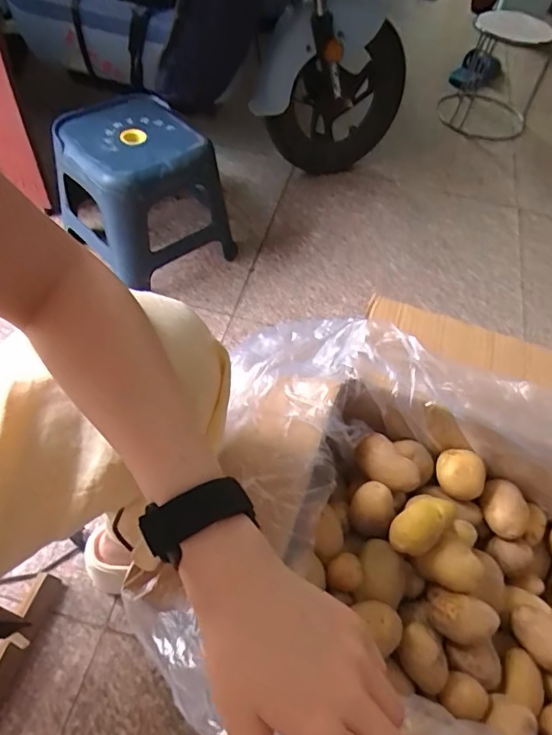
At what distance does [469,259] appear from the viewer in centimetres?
121.1

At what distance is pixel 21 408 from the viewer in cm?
37.4

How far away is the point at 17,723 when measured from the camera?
637 millimetres

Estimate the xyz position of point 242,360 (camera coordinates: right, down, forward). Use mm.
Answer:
(-40, -9, 609)

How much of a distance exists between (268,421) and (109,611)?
0.406m

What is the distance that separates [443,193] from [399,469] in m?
0.925

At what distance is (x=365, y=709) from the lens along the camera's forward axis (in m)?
0.247

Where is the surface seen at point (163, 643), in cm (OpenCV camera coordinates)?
(-9.1, 22.4, 41.7)

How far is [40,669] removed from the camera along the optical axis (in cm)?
67.2

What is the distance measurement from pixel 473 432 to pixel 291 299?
570 mm

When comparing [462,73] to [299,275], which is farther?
[462,73]

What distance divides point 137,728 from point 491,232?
3.896 ft

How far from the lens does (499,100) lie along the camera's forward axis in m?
1.488

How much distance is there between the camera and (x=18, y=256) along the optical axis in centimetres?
29.2

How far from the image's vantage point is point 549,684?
0.519m

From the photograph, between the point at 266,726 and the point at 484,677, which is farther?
the point at 484,677

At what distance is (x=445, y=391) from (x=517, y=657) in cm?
27.2

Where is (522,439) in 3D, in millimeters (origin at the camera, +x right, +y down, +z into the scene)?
(275, 80, 573)

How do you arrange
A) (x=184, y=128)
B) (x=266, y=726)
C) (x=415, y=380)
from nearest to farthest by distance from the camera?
(x=266, y=726) < (x=415, y=380) < (x=184, y=128)

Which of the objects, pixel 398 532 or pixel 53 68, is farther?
pixel 53 68

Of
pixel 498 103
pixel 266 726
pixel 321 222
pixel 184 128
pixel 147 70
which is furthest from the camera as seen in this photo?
pixel 498 103

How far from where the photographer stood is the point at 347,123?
1.248 meters
